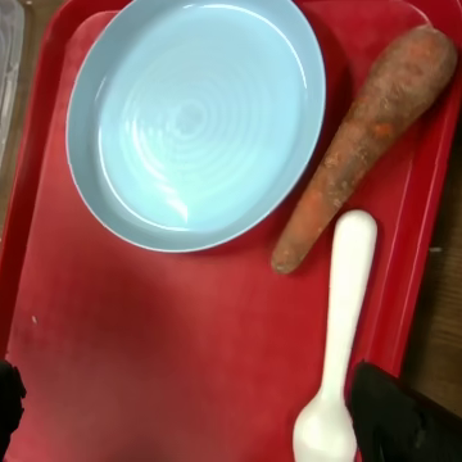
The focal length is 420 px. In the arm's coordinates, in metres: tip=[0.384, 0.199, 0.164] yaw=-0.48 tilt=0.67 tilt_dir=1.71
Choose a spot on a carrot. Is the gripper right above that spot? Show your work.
Carrot: pixel (367, 141)
Spot straight below the gripper: (302, 314)
Gap right in the image ≈ 0.040 m
Gap up in the image ≈ 0.092 m
Image right, in the arm's axes = (cos(yaw), sin(yaw)) = (cos(-0.48), sin(-0.48)) = (0.887, -0.462)
Image up, in the arm's axes = (-sin(yaw), cos(yaw)) = (0.462, 0.887)
Move = gap right · image right + gap up · image up = 0.040 · (0.887, -0.462) + 0.092 · (0.462, 0.887) = (0.078, 0.063) m
Goal = tip + move = (0.384, 0.199) + (0.078, 0.063) = (0.462, 0.262) m
Length of the move = √(0.078² + 0.063²) = 0.100 m
Lined up (within 0.02 m)? 0.100 ≥ 0.02, so no
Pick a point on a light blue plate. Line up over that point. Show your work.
Light blue plate: pixel (196, 122)
Spot straight below the gripper: (302, 314)
Gap right in the image ≈ -0.066 m
Gap up in the image ≈ 0.127 m
Image right, in the arm's axes = (cos(yaw), sin(yaw)) = (cos(-0.48), sin(-0.48)) = (0.887, -0.462)
Image up, in the arm's axes = (-sin(yaw), cos(yaw)) = (0.462, 0.887)
Move = gap right · image right + gap up · image up = -0.066 · (0.887, -0.462) + 0.127 · (0.462, 0.887) = (0.000, 0.143) m
Goal = tip + move = (0.384, 0.199) + (0.000, 0.143) = (0.384, 0.342) m
Length of the move = √(0.000² + 0.143²) = 0.143 m
Lined up before the move (within 0.02 m)? 0.143 ≥ 0.02, so no
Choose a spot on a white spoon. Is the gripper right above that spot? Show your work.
White spoon: pixel (339, 335)
Spot straight below the gripper: (302, 314)
Gap right in the image ≈ 0.021 m
Gap up in the image ≈ -0.010 m
Image right, in the arm's axes = (cos(yaw), sin(yaw)) = (cos(-0.48), sin(-0.48)) = (0.887, -0.462)
Image up, in the arm's axes = (-sin(yaw), cos(yaw)) = (0.462, 0.887)
Move = gap right · image right + gap up · image up = 0.021 · (0.887, -0.462) + (-0.010) · (0.462, 0.887) = (0.014, -0.019) m
Goal = tip + move = (0.384, 0.199) + (0.014, -0.019) = (0.398, 0.180) m
Length of the move = √(0.014² + (-0.019)²) = 0.024 m
Lined up (within 0.02 m)? 0.024 ≥ 0.02, so no
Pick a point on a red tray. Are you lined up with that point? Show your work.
Red tray: pixel (98, 347)
Spot straight below the gripper: (302, 314)
Gap right in the image ≈ -0.151 m
Gap up in the image ≈ -0.031 m
Image right, in the arm's axes = (cos(yaw), sin(yaw)) = (cos(-0.48), sin(-0.48)) = (0.887, -0.462)
Image up, in the arm's axes = (-sin(yaw), cos(yaw)) = (0.462, 0.887)
Move = gap right · image right + gap up · image up = -0.151 · (0.887, -0.462) + (-0.031) · (0.462, 0.887) = (-0.148, 0.042) m
Goal = tip + move = (0.384, 0.199) + (-0.148, 0.042) = (0.236, 0.241) m
Length of the move = √((-0.148)² + 0.042²) = 0.154 m
Lined up (within 0.02 m)? 0.154 ≥ 0.02, so no
